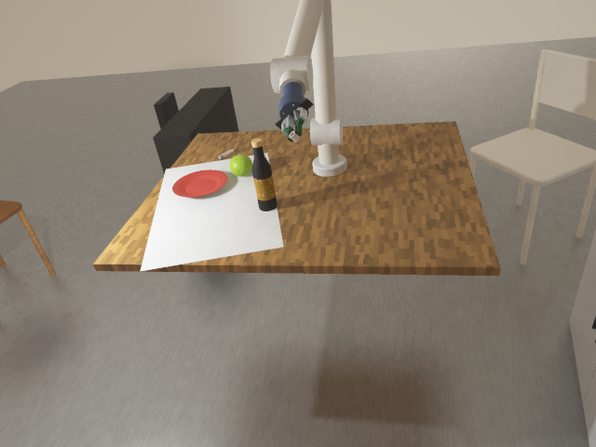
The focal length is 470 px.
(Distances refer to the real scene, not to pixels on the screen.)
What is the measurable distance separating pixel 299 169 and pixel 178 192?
438 mm

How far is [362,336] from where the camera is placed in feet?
6.528

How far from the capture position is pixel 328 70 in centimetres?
149.2

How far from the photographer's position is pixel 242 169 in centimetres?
166.3

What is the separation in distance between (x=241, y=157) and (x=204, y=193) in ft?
0.600

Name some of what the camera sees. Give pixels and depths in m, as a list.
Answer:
- plate [199,183]: 1.691 m
- bottle [263,178]: 1.423 m

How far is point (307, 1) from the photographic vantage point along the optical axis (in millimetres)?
1340

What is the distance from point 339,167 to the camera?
1616mm

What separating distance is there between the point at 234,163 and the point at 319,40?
505mm

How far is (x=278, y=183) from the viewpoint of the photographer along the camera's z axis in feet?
5.354

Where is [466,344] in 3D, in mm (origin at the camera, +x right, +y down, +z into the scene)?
(679, 487, 1894)

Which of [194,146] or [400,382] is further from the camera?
[194,146]

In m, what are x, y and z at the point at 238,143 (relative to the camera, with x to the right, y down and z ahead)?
(-0.247, -0.333, 1.962)

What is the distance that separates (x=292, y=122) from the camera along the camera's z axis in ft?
3.817

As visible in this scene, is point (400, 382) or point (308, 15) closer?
point (308, 15)

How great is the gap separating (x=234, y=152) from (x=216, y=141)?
0.570 ft

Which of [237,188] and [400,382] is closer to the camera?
[237,188]

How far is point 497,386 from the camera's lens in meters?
1.717
